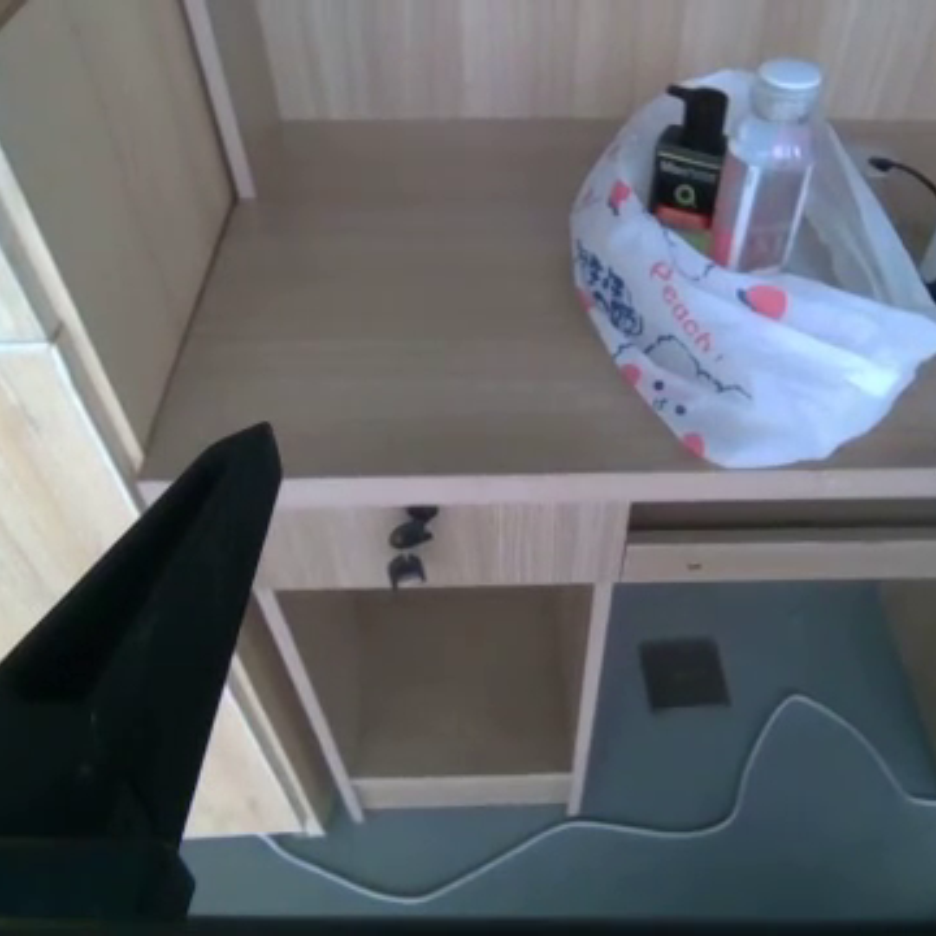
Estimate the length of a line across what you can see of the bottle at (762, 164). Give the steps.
Actual size ≈ 4.8 cm
Opposite edges: (727, 157), (809, 174)
Size in the image = sqrt((809 - 727)^2 + (174 - 157)^2) = 84 px
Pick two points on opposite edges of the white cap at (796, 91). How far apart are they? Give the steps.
Actual size ≈ 3.7 cm
Opposite edges: (752, 91), (820, 91)
Size in the image = 820 - 752 = 68 px
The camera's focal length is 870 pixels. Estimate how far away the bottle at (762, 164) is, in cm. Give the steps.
Depth = focal length * actual size / size in the image = 870 * 4.8 / 84 = 49.7 cm
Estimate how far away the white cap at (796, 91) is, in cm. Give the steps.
Depth = focal length * actual size / size in the image = 870 * 3.7 / 68 = 47.3 cm
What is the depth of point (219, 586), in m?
0.11
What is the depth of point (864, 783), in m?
1.07
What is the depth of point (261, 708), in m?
0.76
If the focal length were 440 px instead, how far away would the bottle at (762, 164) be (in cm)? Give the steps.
Depth = focal length * actual size / size in the image = 440 * 4.8 / 84 = 25.1 cm
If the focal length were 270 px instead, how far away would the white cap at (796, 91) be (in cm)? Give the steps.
Depth = focal length * actual size / size in the image = 270 * 3.7 / 68 = 14.7 cm
